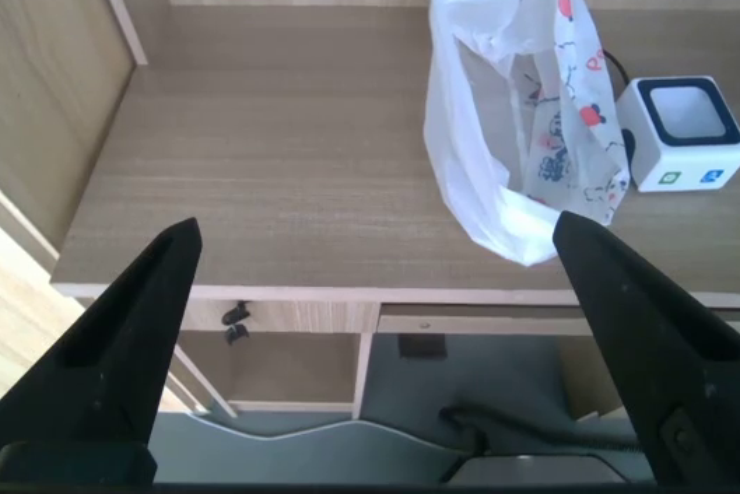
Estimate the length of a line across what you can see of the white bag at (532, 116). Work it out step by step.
Actual size: about 19.5 cm
Edge pixels: (426, 139), (613, 99)
Apparent size = sqrt((613 - 426)^2 + (139 - 99)^2) = 191 px
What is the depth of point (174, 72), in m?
0.58
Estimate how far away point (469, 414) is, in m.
1.04
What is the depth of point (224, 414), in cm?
104.5
